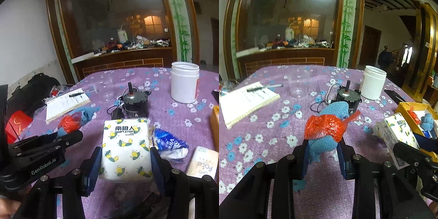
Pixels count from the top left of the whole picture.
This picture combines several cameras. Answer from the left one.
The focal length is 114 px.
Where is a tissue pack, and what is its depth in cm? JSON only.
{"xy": [126, 141], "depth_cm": 11.3}
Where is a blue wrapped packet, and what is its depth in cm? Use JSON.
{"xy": [170, 144], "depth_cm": 16.9}
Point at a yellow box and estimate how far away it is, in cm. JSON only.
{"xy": [218, 141], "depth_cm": 15.3}
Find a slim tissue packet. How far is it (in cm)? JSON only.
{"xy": [203, 163], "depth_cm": 13.4}
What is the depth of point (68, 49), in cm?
113.9
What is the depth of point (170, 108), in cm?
28.6
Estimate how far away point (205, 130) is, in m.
0.204
